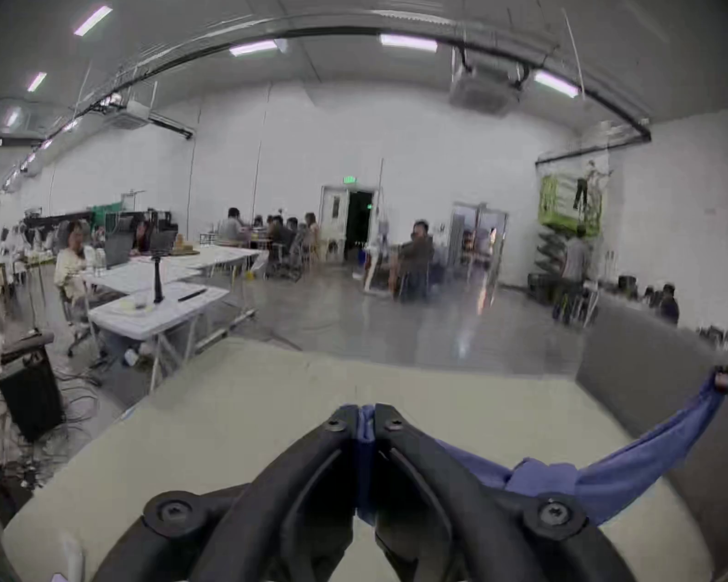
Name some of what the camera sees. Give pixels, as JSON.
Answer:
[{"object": "shirt", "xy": [635, 461]}]

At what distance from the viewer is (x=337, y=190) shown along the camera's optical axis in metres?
6.58

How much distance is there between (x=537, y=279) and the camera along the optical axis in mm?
5631

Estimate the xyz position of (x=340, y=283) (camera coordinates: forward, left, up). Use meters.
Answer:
(4.972, 0.447, 0.150)

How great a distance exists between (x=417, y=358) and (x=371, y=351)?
0.44 m

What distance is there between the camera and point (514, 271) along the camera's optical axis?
676.1 centimetres

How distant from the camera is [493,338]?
3139mm

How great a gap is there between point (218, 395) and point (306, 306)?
263.5 centimetres

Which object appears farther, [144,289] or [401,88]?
[401,88]

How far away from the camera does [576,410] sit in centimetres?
87.7

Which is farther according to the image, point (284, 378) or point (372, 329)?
point (372, 329)

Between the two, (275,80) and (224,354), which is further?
(275,80)

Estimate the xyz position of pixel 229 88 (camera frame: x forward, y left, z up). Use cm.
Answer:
(581.5, 417.2, 634.4)

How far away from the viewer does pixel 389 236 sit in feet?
22.26

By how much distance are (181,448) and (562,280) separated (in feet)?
18.19

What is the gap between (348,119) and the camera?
605.3 cm

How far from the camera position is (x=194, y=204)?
22.292 feet

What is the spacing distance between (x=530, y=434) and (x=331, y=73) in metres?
8.16
